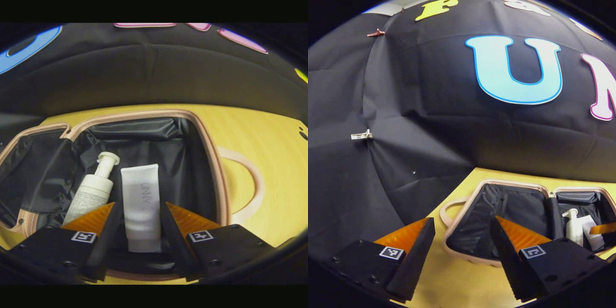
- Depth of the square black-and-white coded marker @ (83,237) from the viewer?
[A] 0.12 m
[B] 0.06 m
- [B] 0.06 m
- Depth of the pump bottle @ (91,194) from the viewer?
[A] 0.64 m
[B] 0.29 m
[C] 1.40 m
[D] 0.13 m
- [D] 0.13 m
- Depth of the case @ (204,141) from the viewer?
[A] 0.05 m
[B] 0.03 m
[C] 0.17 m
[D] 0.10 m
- [C] 0.17 m
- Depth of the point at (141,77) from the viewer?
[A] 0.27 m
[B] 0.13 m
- [A] 0.27 m
